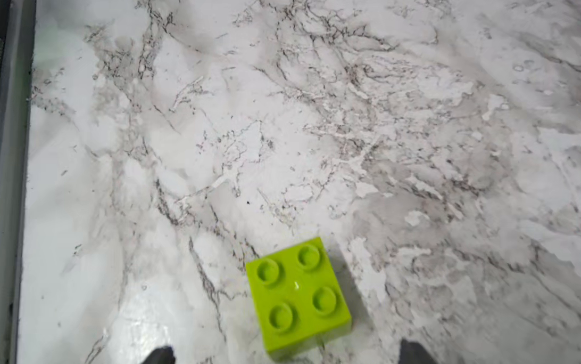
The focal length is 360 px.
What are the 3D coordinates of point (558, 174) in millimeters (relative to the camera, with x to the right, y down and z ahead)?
(124, -4, 169)

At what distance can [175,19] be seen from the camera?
10.78 inches

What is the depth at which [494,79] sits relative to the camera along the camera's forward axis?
0.204 metres

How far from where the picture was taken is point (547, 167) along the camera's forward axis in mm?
171

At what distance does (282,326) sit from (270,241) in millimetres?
44

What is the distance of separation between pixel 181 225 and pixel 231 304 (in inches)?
1.84

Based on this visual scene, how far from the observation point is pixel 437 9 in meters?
0.243

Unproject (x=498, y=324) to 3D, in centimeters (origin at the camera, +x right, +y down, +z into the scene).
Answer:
(7.8, 5.0, 13.9)

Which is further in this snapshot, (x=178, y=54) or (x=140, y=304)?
(x=178, y=54)

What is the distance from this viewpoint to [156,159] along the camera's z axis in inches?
7.91

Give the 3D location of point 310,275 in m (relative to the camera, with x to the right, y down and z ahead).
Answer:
(0.007, 0.033, 0.139)

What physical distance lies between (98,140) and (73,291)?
88 mm

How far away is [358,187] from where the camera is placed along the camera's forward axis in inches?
6.96

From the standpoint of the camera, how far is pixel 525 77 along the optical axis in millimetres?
202

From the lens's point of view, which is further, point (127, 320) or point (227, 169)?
point (227, 169)

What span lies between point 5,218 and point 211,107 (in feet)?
0.411

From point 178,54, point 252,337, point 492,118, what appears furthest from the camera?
point 178,54

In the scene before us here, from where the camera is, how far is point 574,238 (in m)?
0.153

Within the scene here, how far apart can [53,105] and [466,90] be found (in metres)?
0.262

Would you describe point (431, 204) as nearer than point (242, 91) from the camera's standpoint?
Yes

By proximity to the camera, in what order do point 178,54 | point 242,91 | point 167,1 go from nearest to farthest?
point 242,91 < point 178,54 < point 167,1

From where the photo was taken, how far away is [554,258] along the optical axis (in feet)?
0.490

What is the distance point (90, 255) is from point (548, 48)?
27.4 cm
